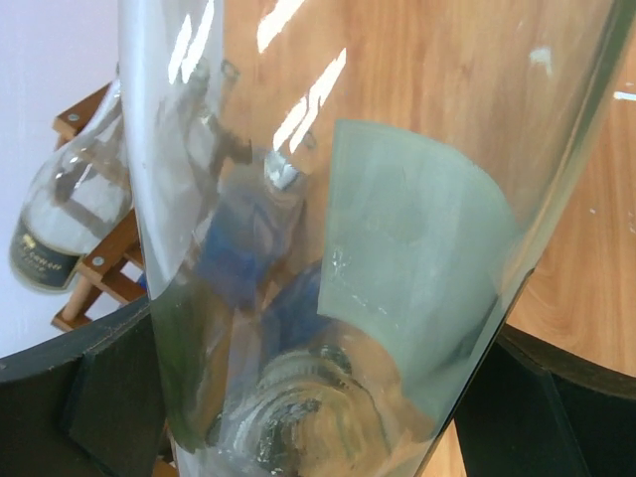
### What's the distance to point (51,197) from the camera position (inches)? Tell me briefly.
The scene depth at point (51,197) is 14.0in.

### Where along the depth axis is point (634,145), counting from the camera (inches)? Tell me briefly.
The camera's distance to point (634,145) comes out to 10.6in.

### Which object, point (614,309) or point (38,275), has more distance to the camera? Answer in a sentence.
Comparing point (38,275) and point (614,309), the more distant object is point (38,275).

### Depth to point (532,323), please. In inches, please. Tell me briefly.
In camera coordinates, point (532,323) has a depth of 12.4in.

